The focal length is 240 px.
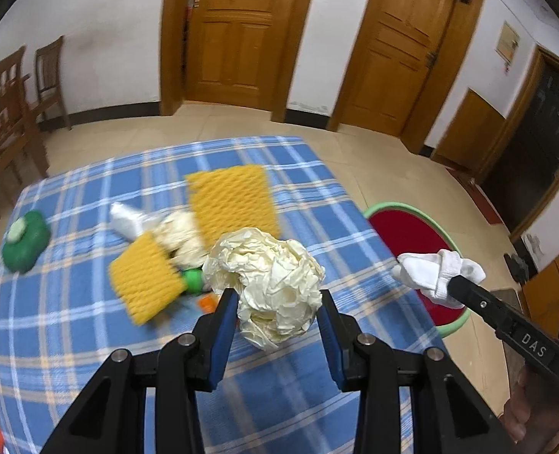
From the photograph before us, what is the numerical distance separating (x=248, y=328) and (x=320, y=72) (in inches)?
68.58

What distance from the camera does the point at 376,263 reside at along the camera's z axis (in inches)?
10.27

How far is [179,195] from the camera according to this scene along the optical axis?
27.9 cm

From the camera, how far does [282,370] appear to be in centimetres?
17.1

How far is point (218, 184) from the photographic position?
0.183 meters

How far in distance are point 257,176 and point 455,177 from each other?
2472 millimetres

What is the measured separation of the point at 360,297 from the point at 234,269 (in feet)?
0.563

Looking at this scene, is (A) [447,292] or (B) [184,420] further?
(A) [447,292]

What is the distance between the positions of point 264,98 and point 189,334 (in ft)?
6.514

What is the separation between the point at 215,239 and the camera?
18.4cm

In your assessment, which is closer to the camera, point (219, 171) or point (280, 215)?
point (219, 171)

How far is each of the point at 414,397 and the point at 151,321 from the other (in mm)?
204

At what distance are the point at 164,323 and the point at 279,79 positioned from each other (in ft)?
5.725

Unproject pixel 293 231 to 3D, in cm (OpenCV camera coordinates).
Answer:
(1.7, 0.5, 27.1)

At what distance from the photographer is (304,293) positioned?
0.329 feet

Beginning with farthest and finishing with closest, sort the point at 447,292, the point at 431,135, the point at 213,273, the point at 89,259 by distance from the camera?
the point at 431,135, the point at 89,259, the point at 447,292, the point at 213,273

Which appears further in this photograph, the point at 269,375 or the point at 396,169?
the point at 396,169

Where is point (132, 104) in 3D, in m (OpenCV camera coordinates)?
(-1.167, -0.989, 1.413)

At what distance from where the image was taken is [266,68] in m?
1.534

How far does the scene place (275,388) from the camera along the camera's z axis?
0.524 feet

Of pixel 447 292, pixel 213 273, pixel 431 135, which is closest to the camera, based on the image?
pixel 213 273

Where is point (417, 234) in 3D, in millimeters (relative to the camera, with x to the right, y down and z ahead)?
(271, 12, 406)

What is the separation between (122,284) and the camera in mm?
166
